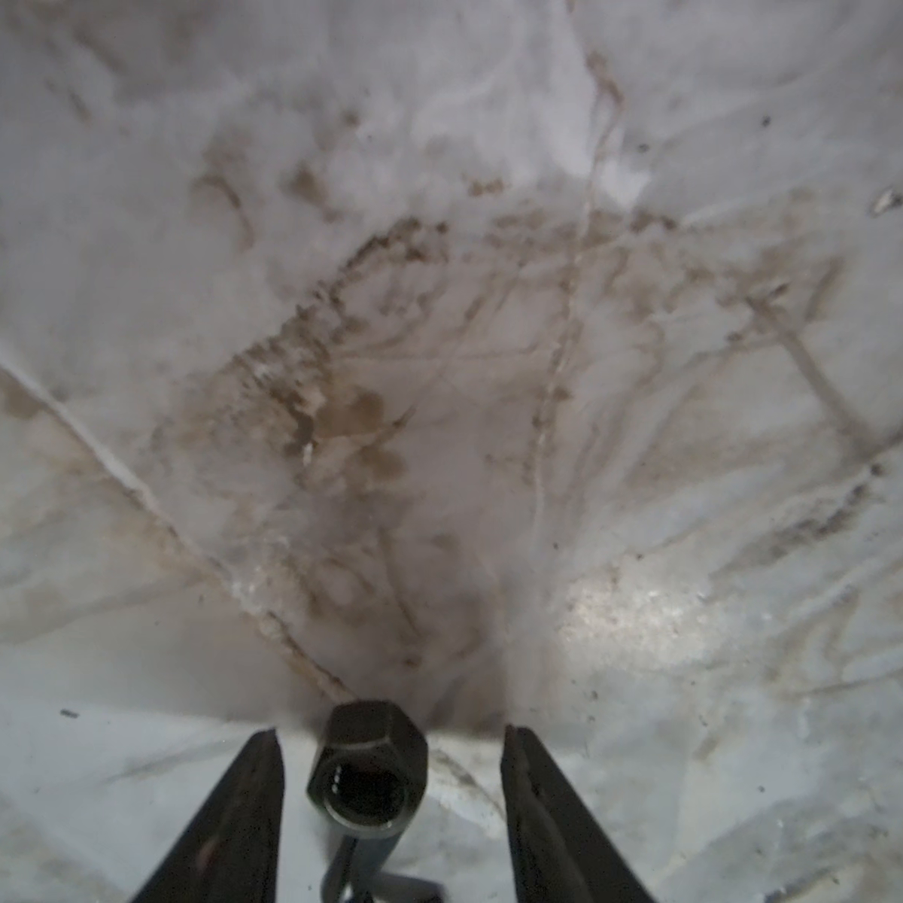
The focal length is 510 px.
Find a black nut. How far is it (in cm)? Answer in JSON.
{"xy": [369, 776], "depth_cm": 9.8}
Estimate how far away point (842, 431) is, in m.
0.081
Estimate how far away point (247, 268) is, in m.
0.081
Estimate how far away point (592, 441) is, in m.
0.085
